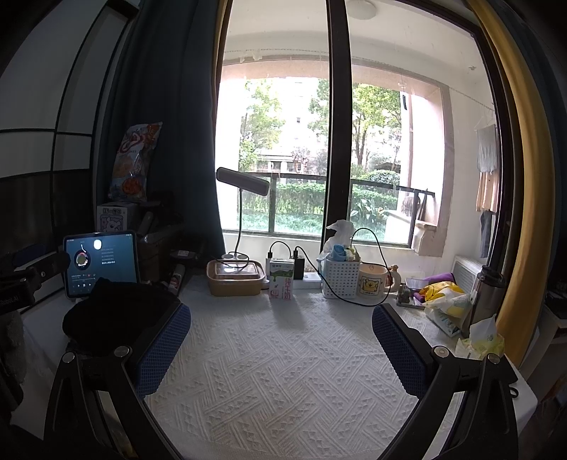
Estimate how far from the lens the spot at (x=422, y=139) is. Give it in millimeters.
roughly 1775 millimeters
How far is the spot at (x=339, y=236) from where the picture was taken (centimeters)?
roughly 64.4 centimeters
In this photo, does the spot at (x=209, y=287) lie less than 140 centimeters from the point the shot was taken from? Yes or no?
yes
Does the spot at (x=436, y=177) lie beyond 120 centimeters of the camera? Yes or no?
yes
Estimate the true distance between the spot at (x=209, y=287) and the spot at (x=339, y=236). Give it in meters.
roughly 0.410 meters
